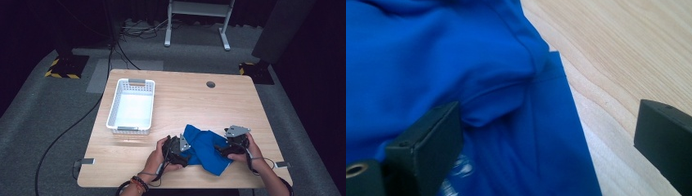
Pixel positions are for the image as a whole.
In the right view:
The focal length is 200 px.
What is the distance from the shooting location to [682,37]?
0.184 meters

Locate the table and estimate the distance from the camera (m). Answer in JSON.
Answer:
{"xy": [648, 42], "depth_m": 0.175}

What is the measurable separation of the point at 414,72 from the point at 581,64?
113 mm

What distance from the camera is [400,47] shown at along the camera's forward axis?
0.103 metres

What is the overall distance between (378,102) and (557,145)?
0.088 m

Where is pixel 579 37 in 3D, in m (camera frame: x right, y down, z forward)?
(0.050, -0.051, 0.166)

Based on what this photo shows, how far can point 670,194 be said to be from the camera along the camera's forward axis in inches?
4.83

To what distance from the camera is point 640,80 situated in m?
0.156

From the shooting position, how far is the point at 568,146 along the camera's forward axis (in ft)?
0.357

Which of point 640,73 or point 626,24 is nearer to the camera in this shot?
point 640,73

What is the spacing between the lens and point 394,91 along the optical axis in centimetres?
9.6

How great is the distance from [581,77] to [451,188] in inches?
4.33

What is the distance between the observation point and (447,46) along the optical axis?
0.370 ft

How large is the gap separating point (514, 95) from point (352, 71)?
0.076 meters

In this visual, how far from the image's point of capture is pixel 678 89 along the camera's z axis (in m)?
0.158

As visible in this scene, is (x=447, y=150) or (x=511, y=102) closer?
(x=447, y=150)

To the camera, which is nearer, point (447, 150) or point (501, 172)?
point (447, 150)

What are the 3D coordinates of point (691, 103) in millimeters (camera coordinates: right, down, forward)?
(137, 4, 154)
